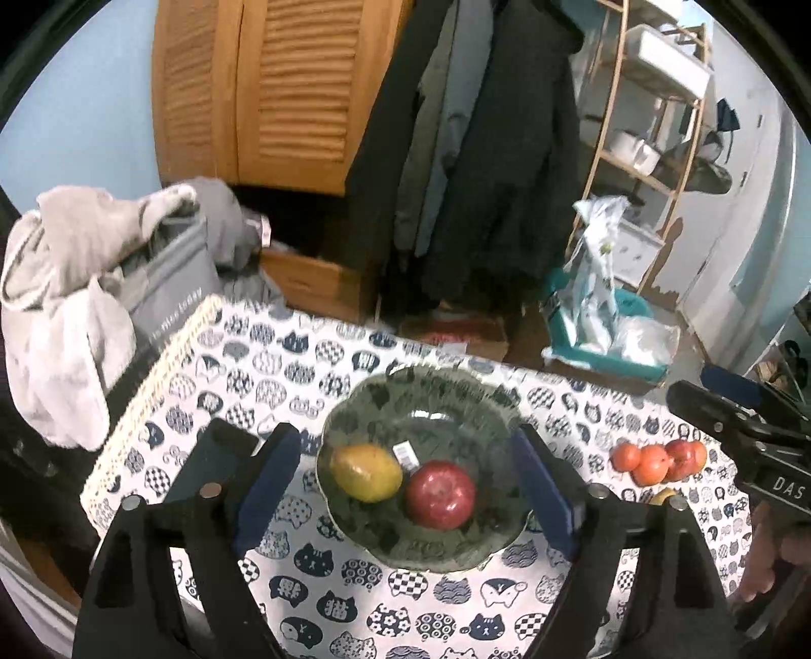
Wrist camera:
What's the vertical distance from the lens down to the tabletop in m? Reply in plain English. The lens's height over the tabletop is 0.343 meters.
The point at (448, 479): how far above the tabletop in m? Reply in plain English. The point at (448, 479) is 0.049 meters above the tabletop.
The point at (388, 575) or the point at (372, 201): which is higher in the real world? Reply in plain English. The one that's higher is the point at (372, 201).
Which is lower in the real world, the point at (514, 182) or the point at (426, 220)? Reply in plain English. Of the point at (514, 182) and the point at (426, 220), the point at (426, 220) is lower.
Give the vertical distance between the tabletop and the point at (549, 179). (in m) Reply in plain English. Relative to the tabletop, the height of the point at (549, 179) is 0.201 meters.
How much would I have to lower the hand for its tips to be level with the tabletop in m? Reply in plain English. The tool tip's height over the tabletop is 0.221 meters.
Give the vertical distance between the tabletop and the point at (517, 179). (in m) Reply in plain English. Measured up from the tabletop, the point at (517, 179) is at 0.195 meters.
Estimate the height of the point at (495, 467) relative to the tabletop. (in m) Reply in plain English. Relative to the tabletop, the height of the point at (495, 467) is 0.000 meters.
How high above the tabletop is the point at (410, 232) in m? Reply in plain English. Relative to the tabletop, the height of the point at (410, 232) is 0.028 meters.
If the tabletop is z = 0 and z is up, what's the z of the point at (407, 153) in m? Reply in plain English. Measured up from the tabletop, the point at (407, 153) is at 0.184 meters.
